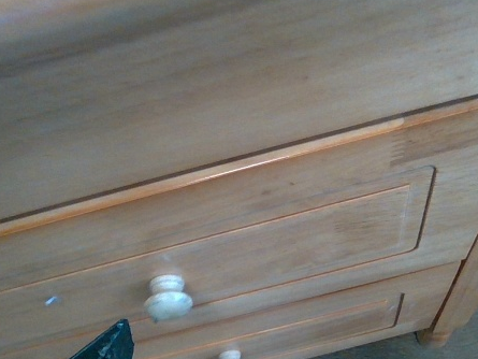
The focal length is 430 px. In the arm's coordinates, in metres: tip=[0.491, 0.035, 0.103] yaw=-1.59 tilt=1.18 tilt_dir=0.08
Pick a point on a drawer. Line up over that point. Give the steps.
Drawer: pixel (274, 241)
Going straight down, the gripper lands: below the picture
Gap right in the picture ~ -0.022 m
Gap up in the picture ~ 0.087 m
Picture right, in the arm's axes = (cos(yaw), sin(yaw)) = (cos(-1.59), sin(-1.59)) = (-0.019, -1.000)
Picture up, in the arm's axes = (-sin(yaw), cos(yaw)) = (1.000, -0.019)
Move = gap right * picture right + gap up * picture up = -0.022 * (-0.019, -1.000) + 0.087 * (1.000, -0.019) = (0.087, 0.020) m
New position = tip + move = (0.491, 0.035) + (0.087, 0.020) = (0.578, 0.055) m
Length of the move = sqrt(0.087**2 + 0.020**2) = 0.089 m
Already lined up (within 0.02 m)? 0.089 >= 0.02, so no
